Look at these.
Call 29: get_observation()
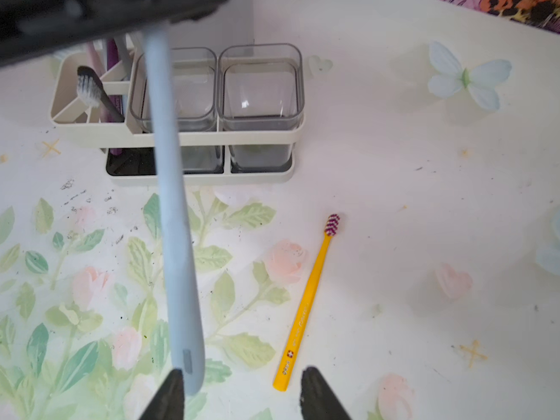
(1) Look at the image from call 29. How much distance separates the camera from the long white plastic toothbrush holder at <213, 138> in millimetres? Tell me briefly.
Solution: 255 mm.
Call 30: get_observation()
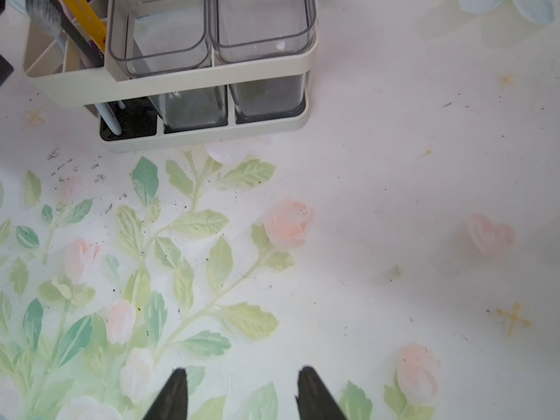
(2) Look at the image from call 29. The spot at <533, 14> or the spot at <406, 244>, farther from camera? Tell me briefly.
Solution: The spot at <533, 14> is the more distant one.
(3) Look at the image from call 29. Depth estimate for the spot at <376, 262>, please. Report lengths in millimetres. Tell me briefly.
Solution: 331 mm, roughly.
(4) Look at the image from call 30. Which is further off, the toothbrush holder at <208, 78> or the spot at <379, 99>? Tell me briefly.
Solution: Looks like the spot at <379, 99>.
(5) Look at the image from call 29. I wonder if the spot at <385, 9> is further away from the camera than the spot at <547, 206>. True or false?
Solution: True.
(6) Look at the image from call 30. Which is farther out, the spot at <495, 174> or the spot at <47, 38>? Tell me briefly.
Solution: the spot at <495, 174>
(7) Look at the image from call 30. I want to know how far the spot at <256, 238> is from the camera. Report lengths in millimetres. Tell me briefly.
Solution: That's 283 mm.
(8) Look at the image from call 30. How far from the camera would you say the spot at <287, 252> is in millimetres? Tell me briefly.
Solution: Roughly 280 mm.
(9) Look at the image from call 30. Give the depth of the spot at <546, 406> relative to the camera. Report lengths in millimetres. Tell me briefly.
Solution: The camera is 254 mm from the spot at <546, 406>.
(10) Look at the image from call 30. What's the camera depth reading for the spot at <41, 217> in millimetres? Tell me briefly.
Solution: The camera is 288 mm from the spot at <41, 217>.
